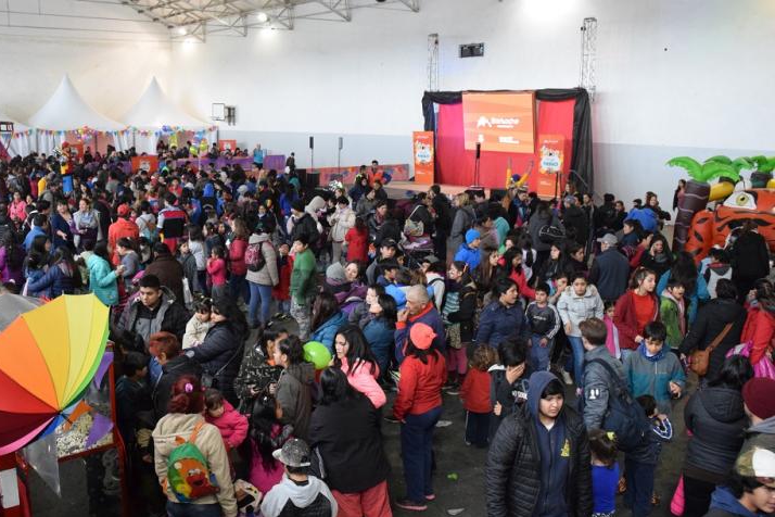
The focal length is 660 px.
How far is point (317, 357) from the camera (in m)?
4.309
